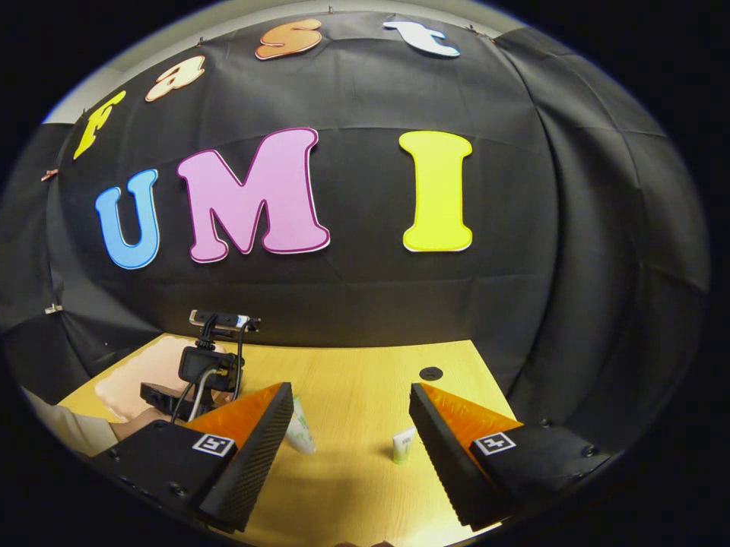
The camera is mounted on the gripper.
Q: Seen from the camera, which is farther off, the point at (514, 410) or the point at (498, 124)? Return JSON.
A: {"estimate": "point at (514, 410)"}
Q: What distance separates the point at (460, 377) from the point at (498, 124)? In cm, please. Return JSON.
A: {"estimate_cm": 72.0}
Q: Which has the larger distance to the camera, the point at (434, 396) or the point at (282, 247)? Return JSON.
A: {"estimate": "point at (282, 247)"}
